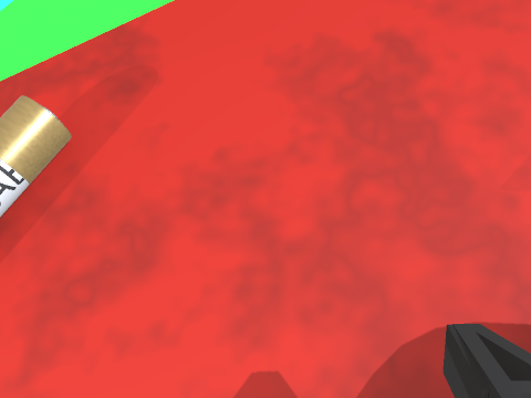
Q1. How far are the fingers' ends from the surface at 439,356?
A1. Roughly 0.061 meters.

Q2. Before grasping the surface at 280,35, what lateral and vertical alignment move is needed?
A2. Right 0.011 meters / up 0.043 meters.

Q3. How much reach is still needed along the approach axis to get level with the surface at 280,35?
A3. Roughly 0.112 meters.

